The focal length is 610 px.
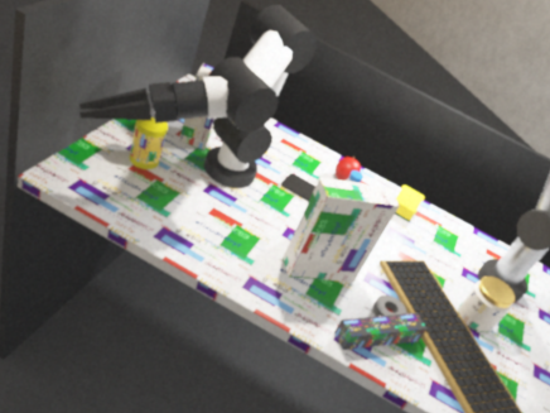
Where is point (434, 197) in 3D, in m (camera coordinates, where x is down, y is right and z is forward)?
(-0.028, 0.525, 2.002)

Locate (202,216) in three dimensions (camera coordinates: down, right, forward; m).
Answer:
(0.023, -0.158, 1.331)

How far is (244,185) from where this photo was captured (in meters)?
1.449

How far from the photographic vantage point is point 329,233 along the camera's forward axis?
3.962 ft

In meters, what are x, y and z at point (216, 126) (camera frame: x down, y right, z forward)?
(-0.182, -0.134, 1.417)

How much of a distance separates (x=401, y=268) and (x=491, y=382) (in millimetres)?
319

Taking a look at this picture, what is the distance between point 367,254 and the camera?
1.276m

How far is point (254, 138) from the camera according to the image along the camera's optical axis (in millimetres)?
1374

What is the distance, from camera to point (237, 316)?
1976 mm

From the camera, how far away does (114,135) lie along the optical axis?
4.762ft

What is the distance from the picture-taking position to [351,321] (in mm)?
1169

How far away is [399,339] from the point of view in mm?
1211

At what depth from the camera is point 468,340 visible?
127.8 cm
